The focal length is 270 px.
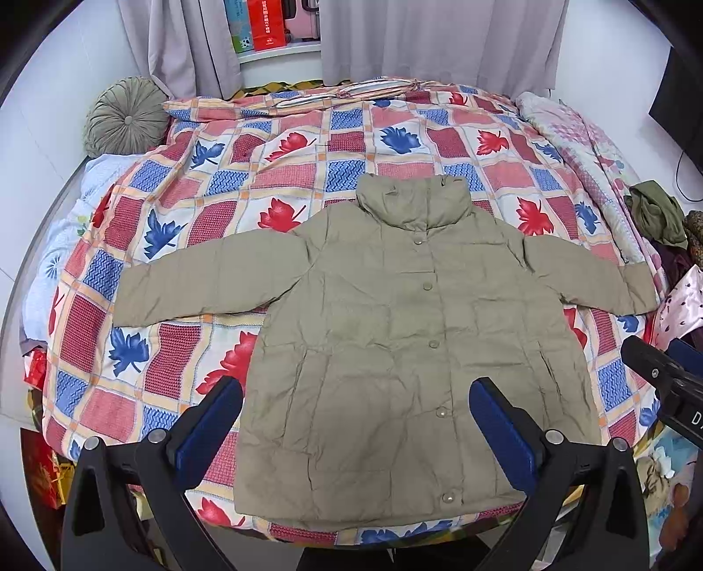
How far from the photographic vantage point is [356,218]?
500mm

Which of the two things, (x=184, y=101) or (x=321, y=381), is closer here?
(x=321, y=381)

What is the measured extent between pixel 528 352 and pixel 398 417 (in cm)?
23.9

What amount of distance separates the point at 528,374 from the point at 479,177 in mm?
501

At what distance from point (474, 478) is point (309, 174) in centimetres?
65.9

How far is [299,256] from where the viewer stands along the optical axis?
459mm

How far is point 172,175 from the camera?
0.54 meters

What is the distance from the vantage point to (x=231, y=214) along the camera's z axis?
533 millimetres

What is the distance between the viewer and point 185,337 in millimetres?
418

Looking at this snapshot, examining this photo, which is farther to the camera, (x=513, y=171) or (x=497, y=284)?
(x=513, y=171)

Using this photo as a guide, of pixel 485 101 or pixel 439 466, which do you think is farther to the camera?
pixel 485 101

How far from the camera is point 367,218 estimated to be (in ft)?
1.65

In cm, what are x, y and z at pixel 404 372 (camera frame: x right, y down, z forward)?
(7.2, 10.1, 37.2)

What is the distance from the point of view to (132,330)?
418 mm

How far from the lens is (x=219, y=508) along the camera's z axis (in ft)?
0.91

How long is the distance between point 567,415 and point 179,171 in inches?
39.76

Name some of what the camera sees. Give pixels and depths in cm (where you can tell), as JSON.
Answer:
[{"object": "green round cushion", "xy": [125, 117]}, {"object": "bed cover", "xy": [273, 185], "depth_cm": 55.8}, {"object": "khaki padded jacket", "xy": [395, 351], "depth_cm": 39.3}]

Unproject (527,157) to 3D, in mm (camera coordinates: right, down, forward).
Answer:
(536, -445, 629)
